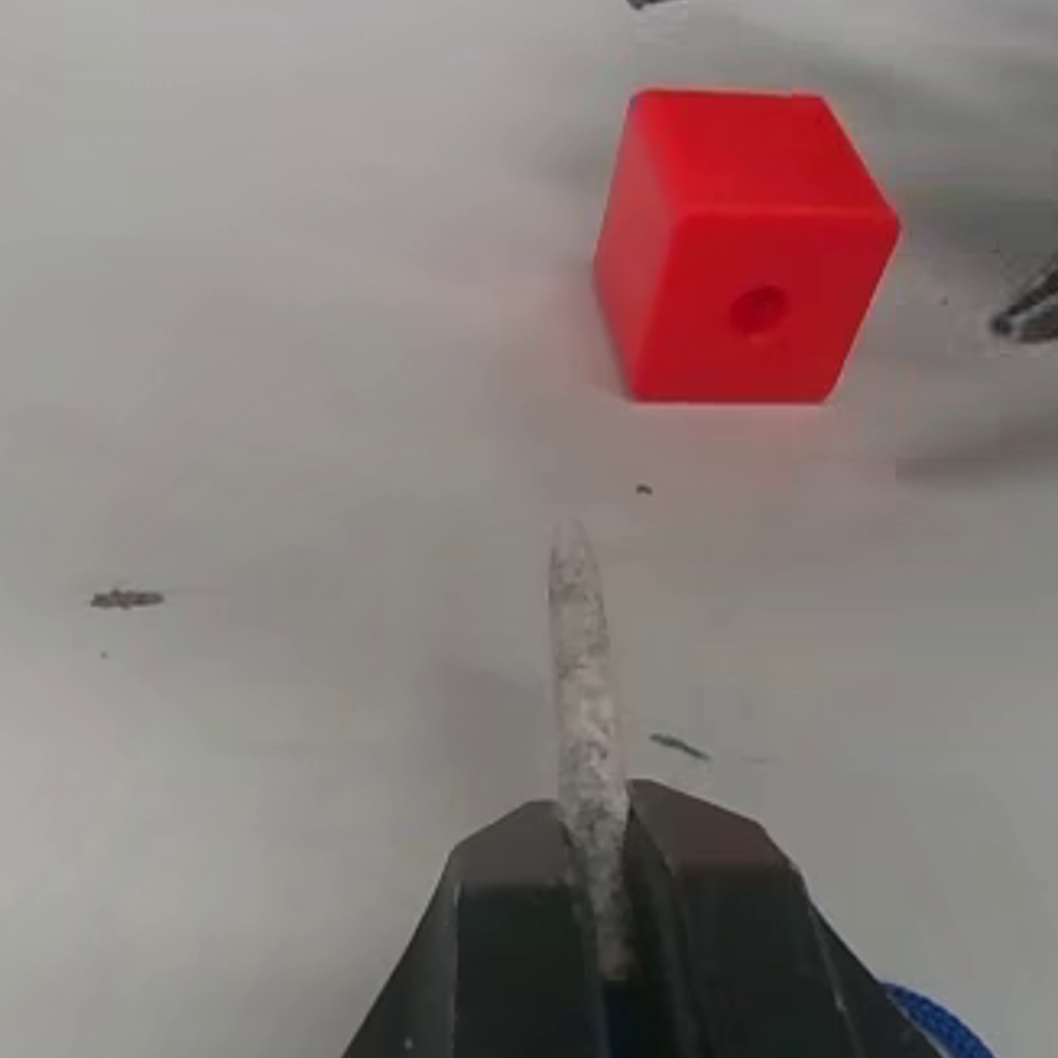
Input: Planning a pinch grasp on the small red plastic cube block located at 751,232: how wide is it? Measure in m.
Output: 0.042
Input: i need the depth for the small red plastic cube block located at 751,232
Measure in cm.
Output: 16.1
